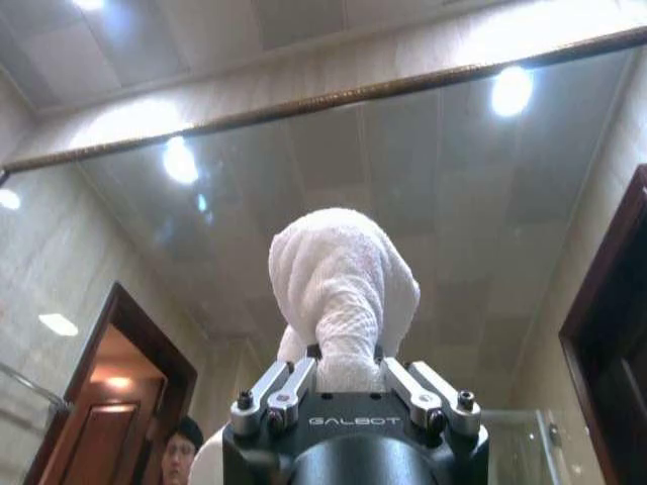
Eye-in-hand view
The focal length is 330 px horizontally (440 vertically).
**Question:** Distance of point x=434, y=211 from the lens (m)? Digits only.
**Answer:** 1.48

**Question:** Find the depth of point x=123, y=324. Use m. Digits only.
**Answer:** 1.78

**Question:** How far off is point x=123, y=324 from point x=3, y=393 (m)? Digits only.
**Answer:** 0.61

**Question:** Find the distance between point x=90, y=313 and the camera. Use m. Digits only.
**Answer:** 1.52

